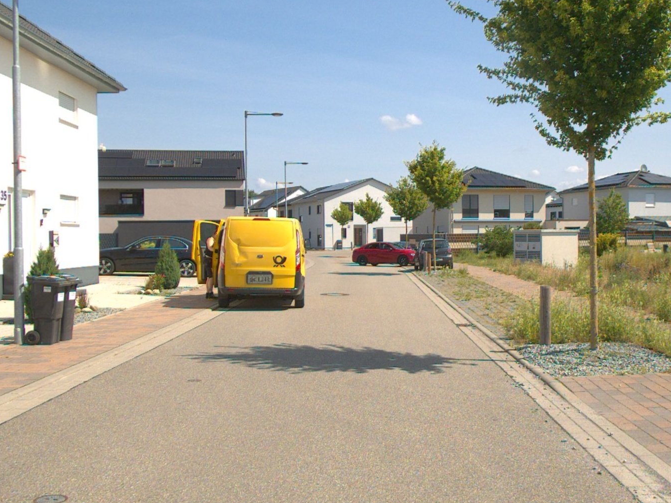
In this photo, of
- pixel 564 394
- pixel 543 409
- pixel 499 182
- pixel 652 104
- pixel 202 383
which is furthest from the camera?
pixel 499 182

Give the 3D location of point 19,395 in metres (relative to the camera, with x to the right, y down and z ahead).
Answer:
(-3.10, 1.35, 8.18)

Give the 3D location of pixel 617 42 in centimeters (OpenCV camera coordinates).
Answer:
(343, -242, 959)

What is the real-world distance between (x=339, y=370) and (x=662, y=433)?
4.38 meters

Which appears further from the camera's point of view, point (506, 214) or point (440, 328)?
point (506, 214)

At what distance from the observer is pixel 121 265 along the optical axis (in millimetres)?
29896

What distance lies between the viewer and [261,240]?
17961 millimetres

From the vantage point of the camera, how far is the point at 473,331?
14221 mm

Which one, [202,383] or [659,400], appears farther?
[202,383]

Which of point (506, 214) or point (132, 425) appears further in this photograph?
point (506, 214)

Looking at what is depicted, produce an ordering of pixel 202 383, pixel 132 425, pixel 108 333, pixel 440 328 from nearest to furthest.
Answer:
pixel 132 425, pixel 202 383, pixel 108 333, pixel 440 328

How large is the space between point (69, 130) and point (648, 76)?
684 inches

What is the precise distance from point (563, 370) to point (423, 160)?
2655cm

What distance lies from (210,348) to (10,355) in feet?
8.60

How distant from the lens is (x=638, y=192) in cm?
7665

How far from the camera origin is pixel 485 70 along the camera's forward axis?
10.4 meters

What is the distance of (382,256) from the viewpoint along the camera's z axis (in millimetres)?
48584

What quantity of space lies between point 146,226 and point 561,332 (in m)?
59.8

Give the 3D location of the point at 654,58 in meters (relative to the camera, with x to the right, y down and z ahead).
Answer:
(3.89, -2.25, 9.61)

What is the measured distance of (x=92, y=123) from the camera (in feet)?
80.7

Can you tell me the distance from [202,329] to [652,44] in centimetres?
878

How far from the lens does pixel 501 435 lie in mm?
6567

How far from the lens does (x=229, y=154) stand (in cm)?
7635
